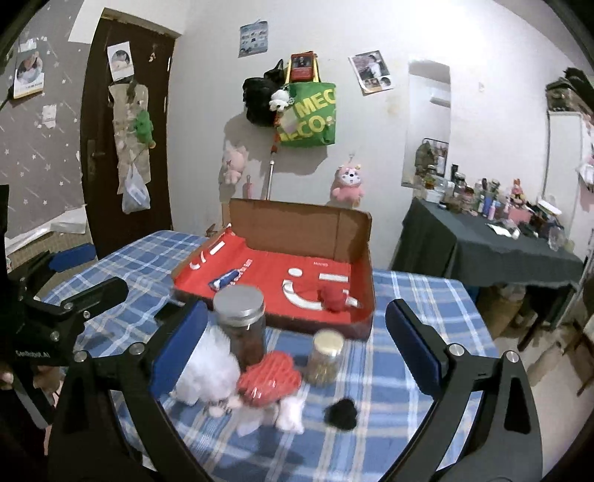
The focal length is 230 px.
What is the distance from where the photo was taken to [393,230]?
4.645 feet

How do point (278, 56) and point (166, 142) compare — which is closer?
point (278, 56)

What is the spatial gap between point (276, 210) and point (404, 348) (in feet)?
1.629

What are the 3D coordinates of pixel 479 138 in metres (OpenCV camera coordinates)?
(1.205, -0.640, 1.031)

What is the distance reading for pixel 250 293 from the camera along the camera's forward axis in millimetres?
249

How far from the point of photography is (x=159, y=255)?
54.9cm

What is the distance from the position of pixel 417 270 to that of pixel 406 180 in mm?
579

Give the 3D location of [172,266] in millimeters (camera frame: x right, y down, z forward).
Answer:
(-303, 75, 505)

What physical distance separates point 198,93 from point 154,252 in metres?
1.388

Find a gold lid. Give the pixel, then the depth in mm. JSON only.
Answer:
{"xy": [328, 340], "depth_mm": 248}

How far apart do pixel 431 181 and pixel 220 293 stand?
138.0 centimetres

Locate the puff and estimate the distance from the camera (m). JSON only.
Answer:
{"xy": [208, 371], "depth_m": 0.193}

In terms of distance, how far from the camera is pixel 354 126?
1233 millimetres

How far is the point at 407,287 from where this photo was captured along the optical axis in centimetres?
47.4

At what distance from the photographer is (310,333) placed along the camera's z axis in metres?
0.342

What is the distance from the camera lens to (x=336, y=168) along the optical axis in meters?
1.359

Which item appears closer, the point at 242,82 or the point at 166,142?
the point at 242,82

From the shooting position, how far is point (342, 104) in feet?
3.922

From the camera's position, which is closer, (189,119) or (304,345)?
(304,345)
